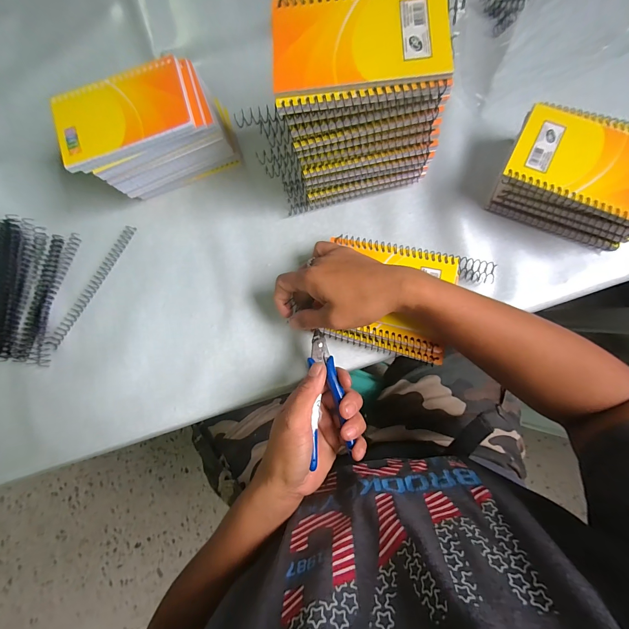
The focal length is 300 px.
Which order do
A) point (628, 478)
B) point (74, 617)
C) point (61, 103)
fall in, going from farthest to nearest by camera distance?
point (74, 617), point (61, 103), point (628, 478)

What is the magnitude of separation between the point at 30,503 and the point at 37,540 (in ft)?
0.452

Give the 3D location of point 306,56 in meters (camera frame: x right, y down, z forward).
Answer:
(-0.006, -0.195, 0.228)

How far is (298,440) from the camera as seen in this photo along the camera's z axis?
248 mm

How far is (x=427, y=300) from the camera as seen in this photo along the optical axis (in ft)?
0.810

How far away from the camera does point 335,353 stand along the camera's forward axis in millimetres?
322

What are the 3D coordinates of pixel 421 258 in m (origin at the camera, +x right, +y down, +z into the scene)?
(0.108, -0.057, 0.307)

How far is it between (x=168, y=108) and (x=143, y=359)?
0.842 feet

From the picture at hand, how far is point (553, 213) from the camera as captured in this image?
11.82 inches

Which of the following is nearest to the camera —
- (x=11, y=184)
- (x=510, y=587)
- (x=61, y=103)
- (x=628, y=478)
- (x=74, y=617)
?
(x=510, y=587)

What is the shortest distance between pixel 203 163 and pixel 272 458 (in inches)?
12.56

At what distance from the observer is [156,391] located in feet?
1.103

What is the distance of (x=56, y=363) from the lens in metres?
0.350

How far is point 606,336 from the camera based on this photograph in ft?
2.090

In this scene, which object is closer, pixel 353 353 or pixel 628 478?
pixel 628 478

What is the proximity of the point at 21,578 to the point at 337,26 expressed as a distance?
1.835 meters

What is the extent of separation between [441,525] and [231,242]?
33.3 cm

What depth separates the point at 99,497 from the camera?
45.97 inches

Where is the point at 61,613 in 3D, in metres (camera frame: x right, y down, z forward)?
(-0.910, 1.077, 1.089)

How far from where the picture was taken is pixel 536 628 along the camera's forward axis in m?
0.152

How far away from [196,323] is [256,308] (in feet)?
0.234

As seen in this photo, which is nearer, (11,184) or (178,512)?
(11,184)
